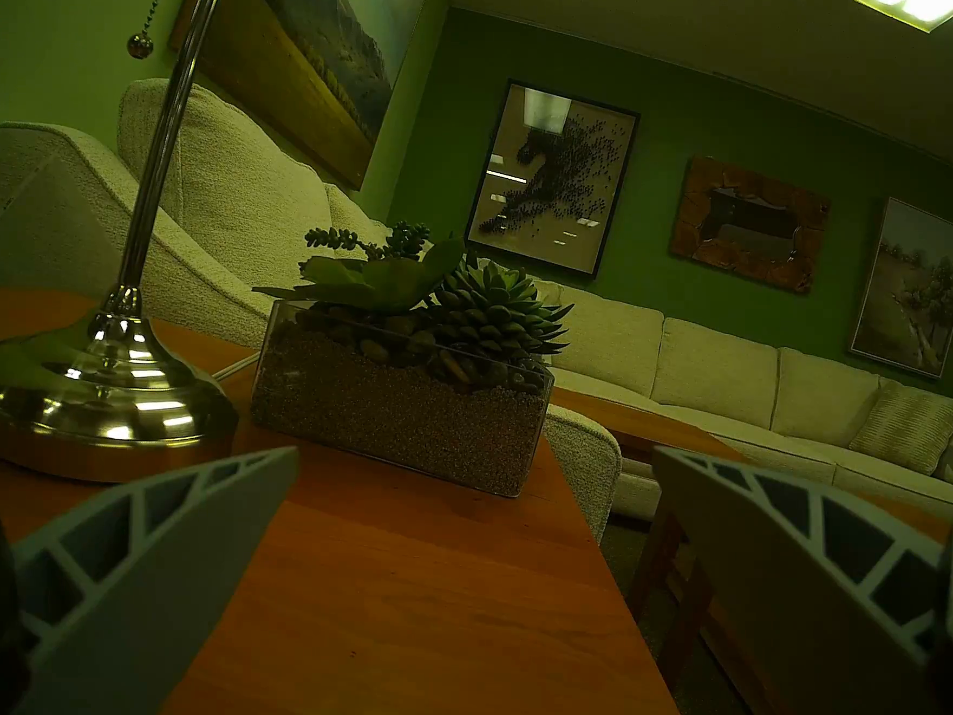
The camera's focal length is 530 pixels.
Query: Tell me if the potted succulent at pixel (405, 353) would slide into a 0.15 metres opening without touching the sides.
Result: no
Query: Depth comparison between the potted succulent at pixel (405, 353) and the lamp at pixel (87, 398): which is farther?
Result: I'd go with the potted succulent.
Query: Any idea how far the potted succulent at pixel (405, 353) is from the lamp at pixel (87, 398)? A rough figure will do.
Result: Somewhere around 19 centimetres.
